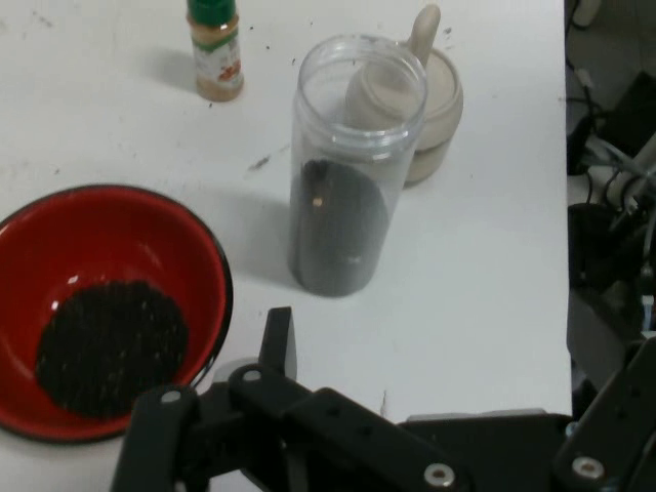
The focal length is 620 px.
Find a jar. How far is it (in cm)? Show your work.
Location: (352, 169)
Edges: (291, 146), (412, 159)
Size in the image = sqrt((412 - 291)**2 + (159 - 146)**2) = 122 px
Actual size ~ 6.2 cm
Depth = focal length * actual size / size in the image = 620 * 6.2 / 122 = 31.5 cm
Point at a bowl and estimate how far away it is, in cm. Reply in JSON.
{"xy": [108, 308], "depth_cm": 40.3}
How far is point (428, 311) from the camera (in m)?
0.431
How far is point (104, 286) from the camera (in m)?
0.413
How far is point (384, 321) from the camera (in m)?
0.425
